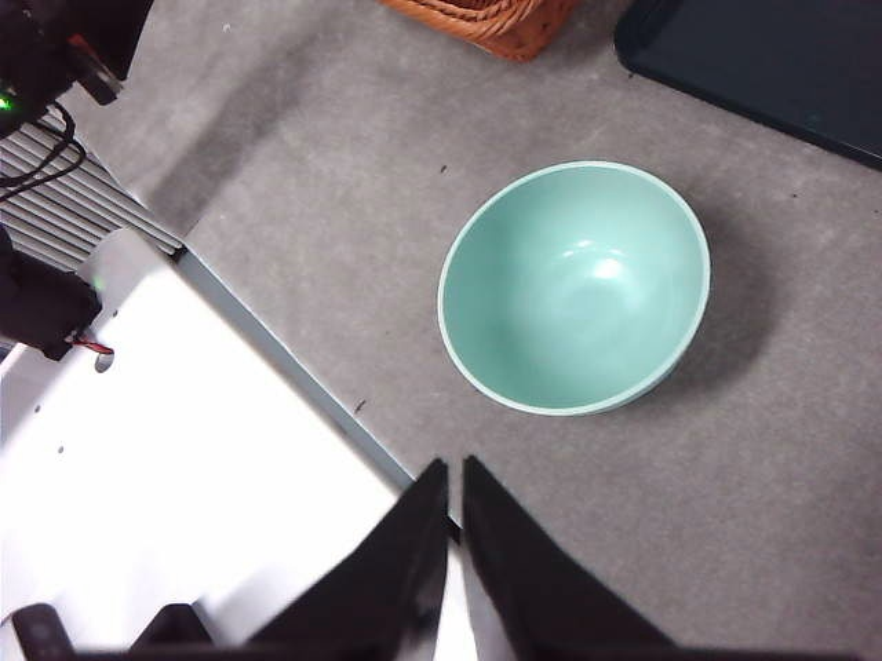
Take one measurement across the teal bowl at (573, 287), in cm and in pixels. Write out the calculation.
True size ~ 12.1 cm
Opposite edges: (438, 288), (710, 288)
Apparent size = 710 - 438 = 272 px
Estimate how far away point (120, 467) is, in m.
0.42
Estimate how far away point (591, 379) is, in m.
0.30
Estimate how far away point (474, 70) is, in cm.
40.8
